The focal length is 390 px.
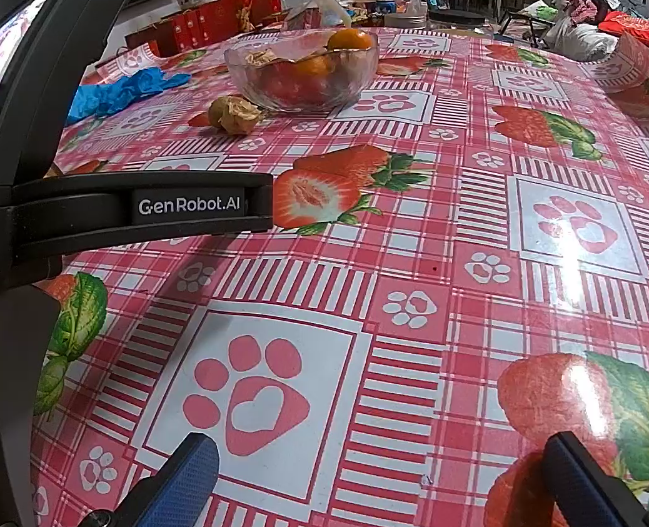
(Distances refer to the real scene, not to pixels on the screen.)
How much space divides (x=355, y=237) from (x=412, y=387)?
0.255ft

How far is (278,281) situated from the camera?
162 mm

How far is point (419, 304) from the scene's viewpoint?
0.472ft

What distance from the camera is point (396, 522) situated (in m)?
0.089

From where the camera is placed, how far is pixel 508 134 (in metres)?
0.242

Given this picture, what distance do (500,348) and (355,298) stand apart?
0.059 metres

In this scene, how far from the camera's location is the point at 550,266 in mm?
150

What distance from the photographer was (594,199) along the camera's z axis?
183mm

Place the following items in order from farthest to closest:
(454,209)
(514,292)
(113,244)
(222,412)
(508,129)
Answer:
1. (508,129)
2. (454,209)
3. (514,292)
4. (222,412)
5. (113,244)

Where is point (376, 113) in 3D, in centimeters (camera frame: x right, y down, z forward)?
(3.6, -11.5, 27.5)

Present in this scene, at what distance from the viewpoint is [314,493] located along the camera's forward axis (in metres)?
0.099

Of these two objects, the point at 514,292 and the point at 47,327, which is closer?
the point at 47,327

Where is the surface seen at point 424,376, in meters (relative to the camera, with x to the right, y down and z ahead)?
(0.033, 0.038, 0.122)

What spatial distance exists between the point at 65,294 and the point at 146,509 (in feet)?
0.541

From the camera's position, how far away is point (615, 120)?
268 mm

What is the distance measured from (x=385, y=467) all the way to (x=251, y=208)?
0.313 ft

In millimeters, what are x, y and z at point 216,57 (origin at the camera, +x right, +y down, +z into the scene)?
(-174, -323, 519)

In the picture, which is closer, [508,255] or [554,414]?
[554,414]

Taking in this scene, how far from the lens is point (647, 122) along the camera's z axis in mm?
255

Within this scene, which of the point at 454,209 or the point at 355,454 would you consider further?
the point at 454,209

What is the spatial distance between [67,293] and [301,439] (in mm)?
160

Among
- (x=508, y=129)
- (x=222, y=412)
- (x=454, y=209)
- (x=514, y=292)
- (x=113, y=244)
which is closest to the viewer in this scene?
(x=113, y=244)

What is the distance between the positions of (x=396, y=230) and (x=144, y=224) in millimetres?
113
